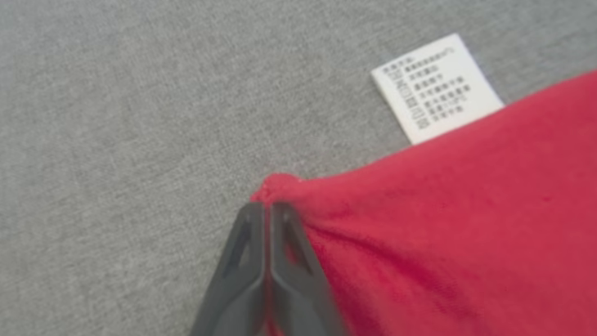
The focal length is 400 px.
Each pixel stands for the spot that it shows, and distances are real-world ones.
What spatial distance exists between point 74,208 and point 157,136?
2.8 centimetres

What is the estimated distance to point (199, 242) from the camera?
3.67 inches

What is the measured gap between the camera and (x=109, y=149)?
0.350ft

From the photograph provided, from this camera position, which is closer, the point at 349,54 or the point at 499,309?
the point at 499,309

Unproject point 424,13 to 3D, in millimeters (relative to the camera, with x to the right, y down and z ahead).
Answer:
(37, -45, 122)

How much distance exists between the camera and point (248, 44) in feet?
0.399

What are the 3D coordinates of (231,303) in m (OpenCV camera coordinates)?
(-0.013, 0.025, 0.073)

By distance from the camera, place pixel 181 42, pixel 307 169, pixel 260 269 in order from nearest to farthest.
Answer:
pixel 260 269 → pixel 307 169 → pixel 181 42

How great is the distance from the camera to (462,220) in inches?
3.72

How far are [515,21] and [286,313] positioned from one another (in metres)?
0.104

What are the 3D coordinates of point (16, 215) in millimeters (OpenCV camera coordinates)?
(-74, 12, 99)

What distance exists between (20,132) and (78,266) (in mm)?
49

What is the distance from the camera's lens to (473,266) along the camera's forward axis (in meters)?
0.089

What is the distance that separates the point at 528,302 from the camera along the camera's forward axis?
3.41 inches

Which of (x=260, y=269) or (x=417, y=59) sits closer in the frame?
(x=260, y=269)

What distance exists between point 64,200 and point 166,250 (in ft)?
0.107

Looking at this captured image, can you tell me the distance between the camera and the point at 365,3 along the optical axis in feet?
0.413

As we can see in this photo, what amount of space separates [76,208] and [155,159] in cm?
2.4

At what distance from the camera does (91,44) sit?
0.416 feet

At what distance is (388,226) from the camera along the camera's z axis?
0.095m

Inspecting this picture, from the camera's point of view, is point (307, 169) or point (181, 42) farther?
point (181, 42)

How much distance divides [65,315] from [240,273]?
0.044 m

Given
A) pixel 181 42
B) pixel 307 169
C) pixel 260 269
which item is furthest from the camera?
pixel 181 42
